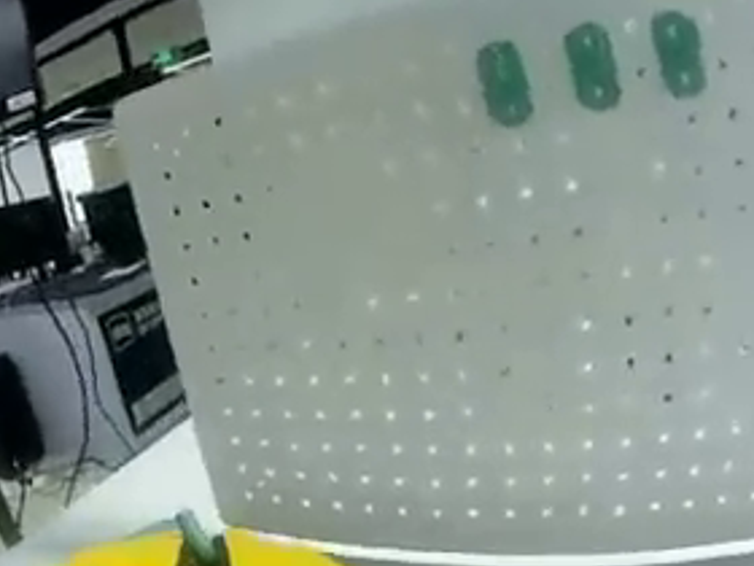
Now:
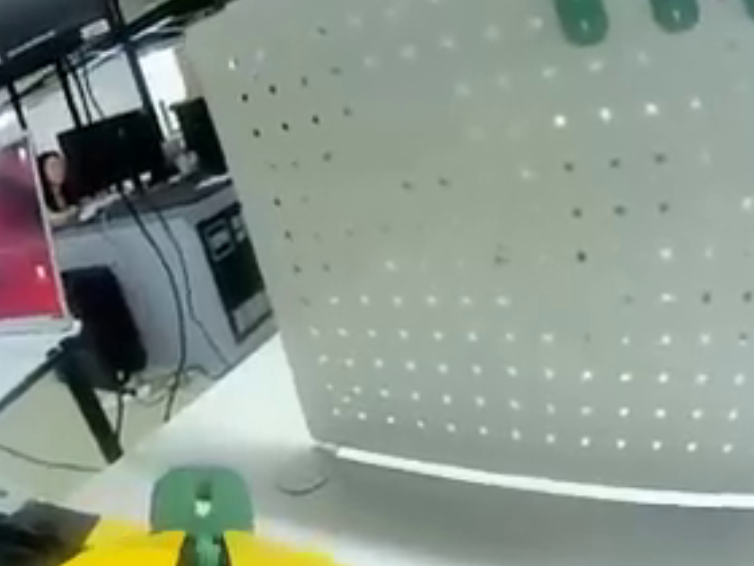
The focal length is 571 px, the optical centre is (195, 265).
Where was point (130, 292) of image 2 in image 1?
[29, 380]
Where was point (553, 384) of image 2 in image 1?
[473, 458]
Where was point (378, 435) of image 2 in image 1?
[292, 518]
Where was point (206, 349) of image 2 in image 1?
[109, 435]
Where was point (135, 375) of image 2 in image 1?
[32, 466]
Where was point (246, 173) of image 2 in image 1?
[165, 253]
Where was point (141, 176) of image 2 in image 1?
[45, 265]
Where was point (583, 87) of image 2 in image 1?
[506, 166]
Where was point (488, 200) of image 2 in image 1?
[408, 278]
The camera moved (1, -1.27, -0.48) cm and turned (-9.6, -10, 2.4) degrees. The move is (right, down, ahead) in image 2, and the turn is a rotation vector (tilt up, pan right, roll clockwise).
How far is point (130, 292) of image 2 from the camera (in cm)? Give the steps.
In image 1: (29, 380)
Lens distortion: small
Corrected for the turn = (29, 380) rotated by (9.6, 10, -2.4) degrees = (138, 285)
Parallax in x = 138 - 130 = 8 px, too small to triangulate
Estimated depth ~ 268.6 cm
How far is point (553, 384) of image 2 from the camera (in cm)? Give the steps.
In image 1: (473, 458)
Lens distortion: too large to triangulate
Estimated depth ~ 30.4 cm
